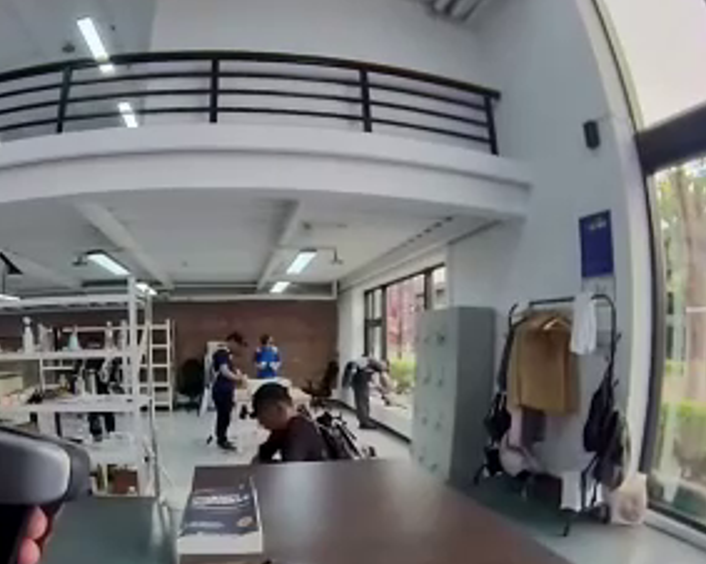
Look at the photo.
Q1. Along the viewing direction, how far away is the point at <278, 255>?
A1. Around 4.90 m.

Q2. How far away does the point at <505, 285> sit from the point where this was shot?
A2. Around 3.75 m.

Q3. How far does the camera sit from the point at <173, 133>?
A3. Around 2.62 m.

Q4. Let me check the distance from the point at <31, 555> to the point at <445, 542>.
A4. Around 0.84 m.

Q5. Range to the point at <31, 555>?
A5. Around 0.10 m.

